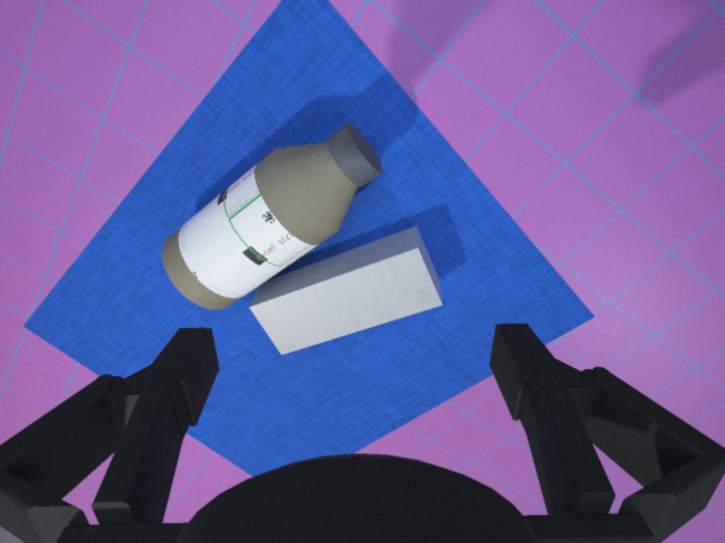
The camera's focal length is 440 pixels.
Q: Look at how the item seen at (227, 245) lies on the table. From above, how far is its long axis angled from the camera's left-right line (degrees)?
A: 38
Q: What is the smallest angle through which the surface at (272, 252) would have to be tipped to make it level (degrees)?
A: 24
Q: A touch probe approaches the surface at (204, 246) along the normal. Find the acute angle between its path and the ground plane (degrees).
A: 62
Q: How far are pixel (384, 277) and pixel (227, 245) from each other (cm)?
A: 9
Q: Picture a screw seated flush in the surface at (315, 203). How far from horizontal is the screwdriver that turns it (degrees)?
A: 59
